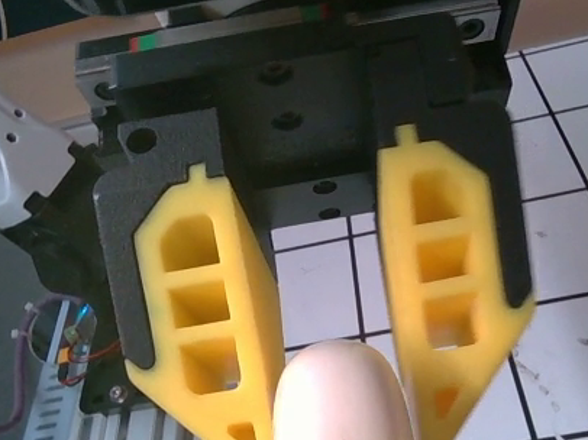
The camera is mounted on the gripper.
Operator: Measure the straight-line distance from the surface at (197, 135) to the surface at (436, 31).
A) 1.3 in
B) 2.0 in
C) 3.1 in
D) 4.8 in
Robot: B
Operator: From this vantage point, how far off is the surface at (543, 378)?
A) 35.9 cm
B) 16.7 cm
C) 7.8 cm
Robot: A
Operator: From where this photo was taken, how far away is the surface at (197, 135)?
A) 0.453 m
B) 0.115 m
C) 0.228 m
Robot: B
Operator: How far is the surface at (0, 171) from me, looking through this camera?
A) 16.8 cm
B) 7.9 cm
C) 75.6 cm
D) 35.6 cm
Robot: D
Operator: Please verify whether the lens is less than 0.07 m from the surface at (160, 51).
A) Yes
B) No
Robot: B
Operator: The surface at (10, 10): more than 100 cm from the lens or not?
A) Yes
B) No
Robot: B
